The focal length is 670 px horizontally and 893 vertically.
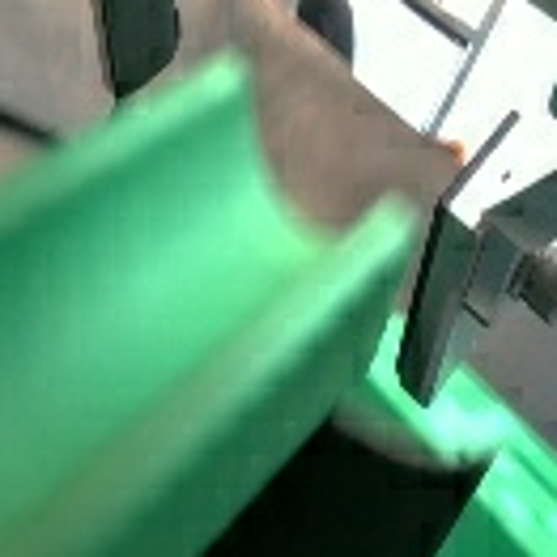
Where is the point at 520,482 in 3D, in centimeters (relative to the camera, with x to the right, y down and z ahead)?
(10.6, 6.7, 29.4)

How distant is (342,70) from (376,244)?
531mm

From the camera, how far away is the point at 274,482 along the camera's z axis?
157mm

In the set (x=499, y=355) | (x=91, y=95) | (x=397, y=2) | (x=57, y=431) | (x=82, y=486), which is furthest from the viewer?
(x=397, y=2)

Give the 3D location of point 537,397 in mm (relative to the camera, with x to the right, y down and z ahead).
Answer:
(207, 72, 539)

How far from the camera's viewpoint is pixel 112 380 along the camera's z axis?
124 millimetres

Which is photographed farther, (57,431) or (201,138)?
(201,138)

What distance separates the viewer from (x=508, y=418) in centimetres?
40.7

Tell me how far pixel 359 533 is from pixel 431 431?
0.376ft

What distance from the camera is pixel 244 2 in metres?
0.682

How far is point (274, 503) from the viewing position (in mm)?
156

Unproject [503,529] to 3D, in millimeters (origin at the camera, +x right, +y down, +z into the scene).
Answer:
(78, 65, 231)

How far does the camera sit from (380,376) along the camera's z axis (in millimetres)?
266

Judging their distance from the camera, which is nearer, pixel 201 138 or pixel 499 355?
pixel 201 138

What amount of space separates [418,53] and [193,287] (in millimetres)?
2680

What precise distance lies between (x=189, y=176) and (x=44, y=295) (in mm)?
39

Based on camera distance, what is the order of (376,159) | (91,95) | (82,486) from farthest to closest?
(376,159), (91,95), (82,486)

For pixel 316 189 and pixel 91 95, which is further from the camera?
pixel 316 189

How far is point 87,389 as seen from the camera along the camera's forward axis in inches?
4.75

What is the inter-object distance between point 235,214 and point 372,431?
0.158ft

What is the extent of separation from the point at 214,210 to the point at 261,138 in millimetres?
506

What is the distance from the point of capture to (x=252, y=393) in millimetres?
108

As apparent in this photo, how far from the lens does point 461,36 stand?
8.549ft
